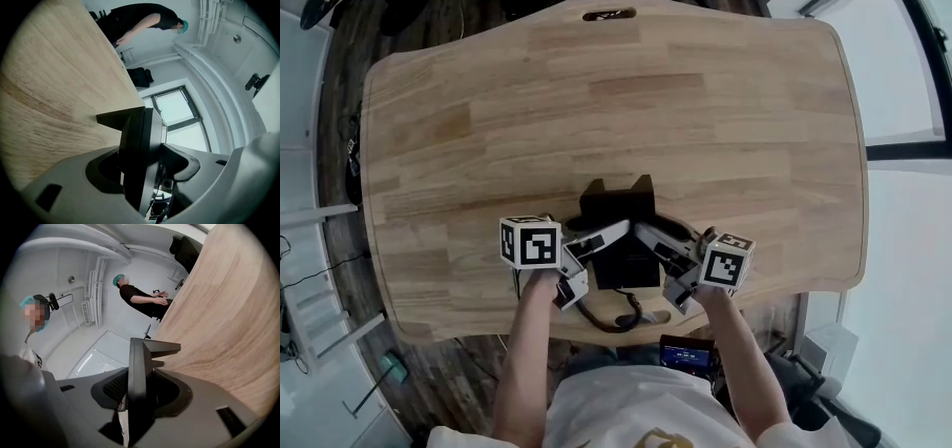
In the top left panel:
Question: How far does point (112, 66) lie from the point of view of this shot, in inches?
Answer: It's 8.4 inches away.

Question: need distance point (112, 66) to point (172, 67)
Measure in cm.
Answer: I'd say 187.6 centimeters.

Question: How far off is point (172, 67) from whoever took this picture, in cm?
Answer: Maybe 148.0 centimeters.

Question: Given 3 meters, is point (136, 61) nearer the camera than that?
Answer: Yep.

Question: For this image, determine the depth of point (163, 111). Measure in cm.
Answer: Maybe 152.0 centimeters.

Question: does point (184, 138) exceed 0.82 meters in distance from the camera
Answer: Yep.

